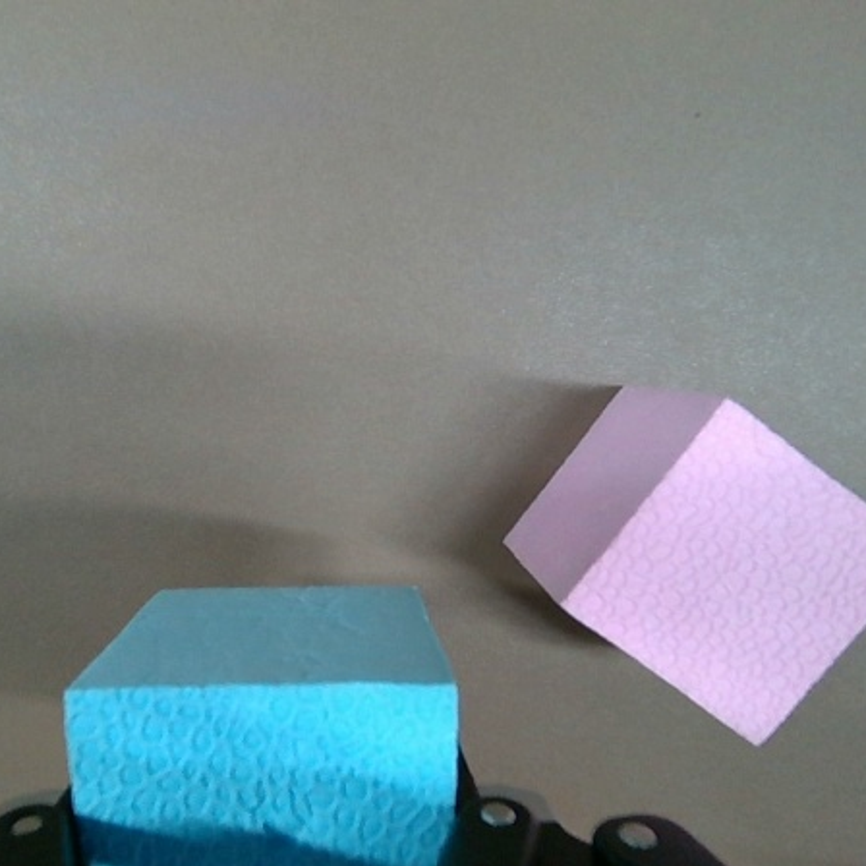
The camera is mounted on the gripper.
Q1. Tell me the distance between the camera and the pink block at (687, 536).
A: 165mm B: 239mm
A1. A

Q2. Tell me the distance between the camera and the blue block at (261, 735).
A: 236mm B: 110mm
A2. B

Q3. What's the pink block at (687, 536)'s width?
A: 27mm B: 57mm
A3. B

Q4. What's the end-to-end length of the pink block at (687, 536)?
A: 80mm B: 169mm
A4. A

